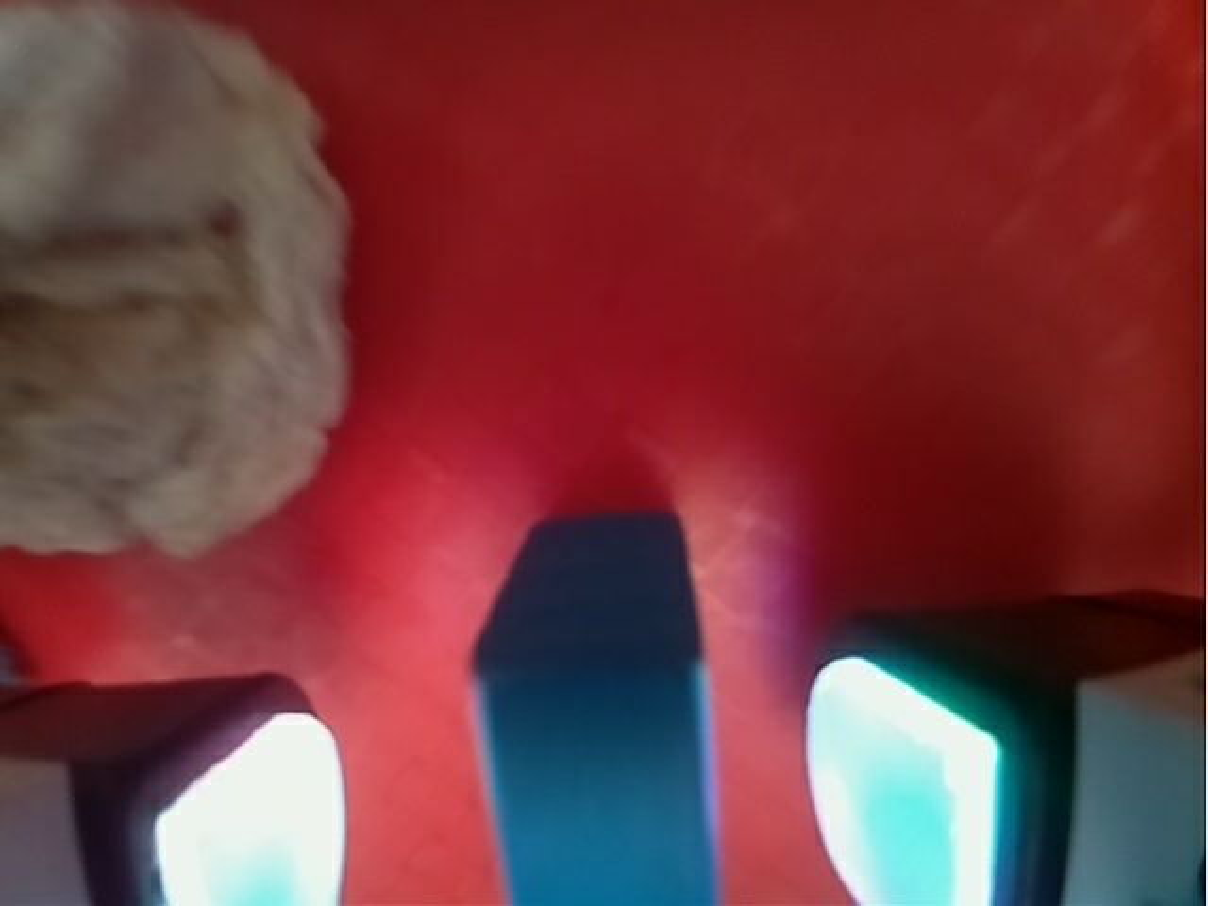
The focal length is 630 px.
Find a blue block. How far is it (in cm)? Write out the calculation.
Location: (593, 687)
Edges: (481, 724), (705, 706)
Span in the image = √((705 - 481)² + (724 - 706)²) = 225 px
Physical span ≈ 1.4 cm
Distance = focal length × physical span / span in the image = 630 × 1.4 / 225 = 3.9 cm
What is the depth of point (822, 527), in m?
0.066
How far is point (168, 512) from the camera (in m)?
0.060
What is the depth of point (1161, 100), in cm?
5.1
